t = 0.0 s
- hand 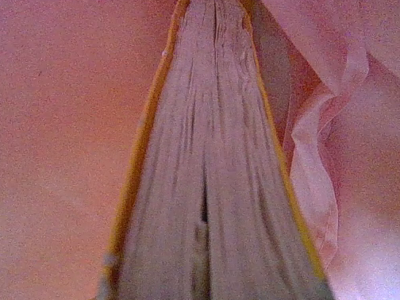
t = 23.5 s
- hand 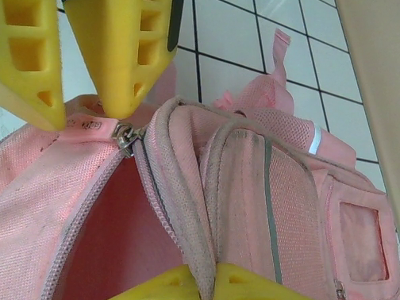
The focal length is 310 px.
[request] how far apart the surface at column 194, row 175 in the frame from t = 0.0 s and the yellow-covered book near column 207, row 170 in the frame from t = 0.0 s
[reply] 0.3 centimeters
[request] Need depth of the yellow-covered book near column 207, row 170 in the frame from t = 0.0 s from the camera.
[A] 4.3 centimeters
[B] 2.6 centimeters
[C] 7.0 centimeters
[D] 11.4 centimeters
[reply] [C]
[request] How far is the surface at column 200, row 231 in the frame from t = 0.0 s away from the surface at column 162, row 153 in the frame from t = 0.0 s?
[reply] 2.0 centimeters
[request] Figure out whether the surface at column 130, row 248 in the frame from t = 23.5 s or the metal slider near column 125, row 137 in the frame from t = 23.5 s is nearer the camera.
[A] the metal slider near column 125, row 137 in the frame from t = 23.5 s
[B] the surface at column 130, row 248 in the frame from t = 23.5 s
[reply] [A]
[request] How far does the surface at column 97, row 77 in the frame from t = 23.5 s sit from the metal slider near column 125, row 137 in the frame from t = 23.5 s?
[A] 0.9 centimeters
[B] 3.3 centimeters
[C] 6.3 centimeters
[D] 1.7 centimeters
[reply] [B]
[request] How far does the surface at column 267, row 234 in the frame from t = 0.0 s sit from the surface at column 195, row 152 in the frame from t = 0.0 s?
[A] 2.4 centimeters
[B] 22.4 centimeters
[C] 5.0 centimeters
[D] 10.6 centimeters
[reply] [A]
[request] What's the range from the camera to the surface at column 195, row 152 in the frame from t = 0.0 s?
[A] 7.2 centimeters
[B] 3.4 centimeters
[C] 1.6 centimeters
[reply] [A]
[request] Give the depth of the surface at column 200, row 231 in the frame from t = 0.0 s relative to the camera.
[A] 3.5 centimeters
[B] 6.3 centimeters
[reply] [B]
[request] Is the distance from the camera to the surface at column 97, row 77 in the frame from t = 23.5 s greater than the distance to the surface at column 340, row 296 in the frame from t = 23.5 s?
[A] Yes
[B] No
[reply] [B]
